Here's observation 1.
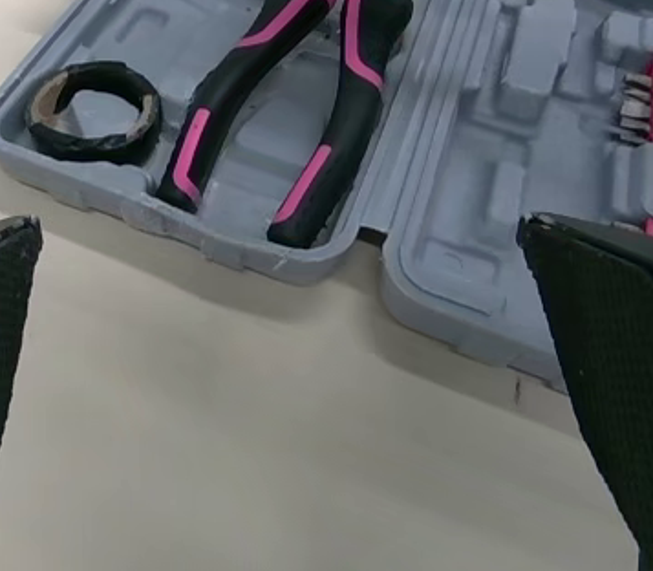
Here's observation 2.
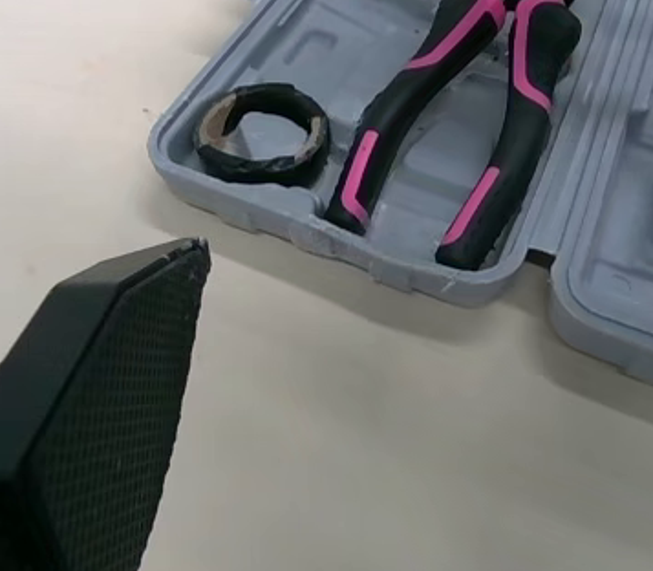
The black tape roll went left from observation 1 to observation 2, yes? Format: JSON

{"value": "no"}

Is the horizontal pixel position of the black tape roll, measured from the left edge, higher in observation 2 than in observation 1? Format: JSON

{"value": "yes"}

